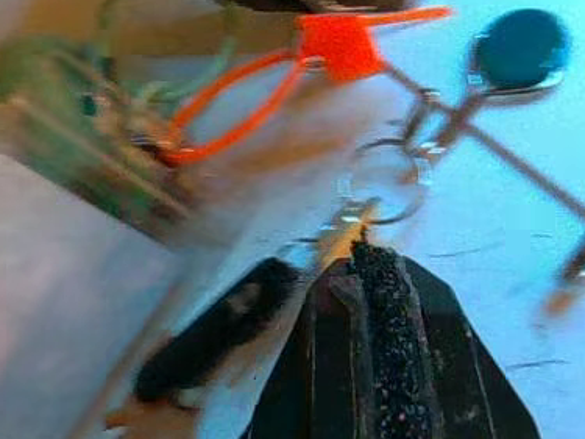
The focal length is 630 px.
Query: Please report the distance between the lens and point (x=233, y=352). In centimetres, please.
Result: 13.1 cm from the camera.
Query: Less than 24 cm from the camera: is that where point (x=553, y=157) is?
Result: Yep.
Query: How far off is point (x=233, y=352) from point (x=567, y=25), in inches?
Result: I'd say 4.0 in.
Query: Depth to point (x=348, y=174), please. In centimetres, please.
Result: The depth is 14.6 cm.
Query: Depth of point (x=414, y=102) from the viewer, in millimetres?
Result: 146 mm.
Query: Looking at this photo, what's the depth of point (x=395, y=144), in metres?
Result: Looks like 0.144 m.
